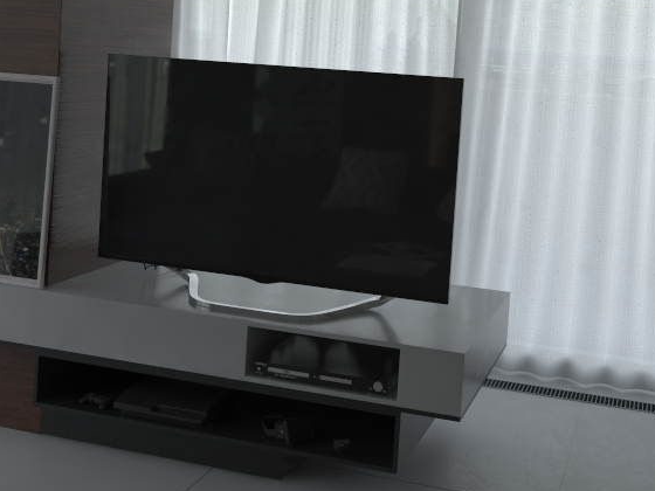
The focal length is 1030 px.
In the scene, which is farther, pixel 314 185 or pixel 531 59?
pixel 531 59

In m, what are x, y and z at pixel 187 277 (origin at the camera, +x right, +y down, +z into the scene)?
(-0.49, 0.11, 3.67)

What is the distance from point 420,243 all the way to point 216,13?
6.79ft

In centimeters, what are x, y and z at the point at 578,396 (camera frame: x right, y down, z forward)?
(104, 62, 437)

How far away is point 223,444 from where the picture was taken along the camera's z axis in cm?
340

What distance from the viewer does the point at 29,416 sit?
3.62 metres

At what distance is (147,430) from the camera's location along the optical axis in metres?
3.48

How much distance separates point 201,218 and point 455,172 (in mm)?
875

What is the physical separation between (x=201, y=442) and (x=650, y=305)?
2012 millimetres

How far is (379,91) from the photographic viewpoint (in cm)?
320

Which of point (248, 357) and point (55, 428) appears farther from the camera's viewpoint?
point (55, 428)

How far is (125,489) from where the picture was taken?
128 inches

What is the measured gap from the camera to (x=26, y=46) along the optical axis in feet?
11.2

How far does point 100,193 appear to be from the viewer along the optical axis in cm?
375

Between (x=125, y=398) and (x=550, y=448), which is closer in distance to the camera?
(x=125, y=398)

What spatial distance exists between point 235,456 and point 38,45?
148 centimetres

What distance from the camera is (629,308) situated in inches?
172

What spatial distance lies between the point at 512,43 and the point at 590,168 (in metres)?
0.63

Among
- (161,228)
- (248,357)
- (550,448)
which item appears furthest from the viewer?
(550,448)

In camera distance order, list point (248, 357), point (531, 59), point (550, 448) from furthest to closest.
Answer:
point (531, 59) > point (550, 448) > point (248, 357)

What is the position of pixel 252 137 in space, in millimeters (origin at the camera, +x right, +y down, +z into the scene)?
(-247, -353, 3366)

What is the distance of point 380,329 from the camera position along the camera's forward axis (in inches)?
128

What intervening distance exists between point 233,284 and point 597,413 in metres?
1.54
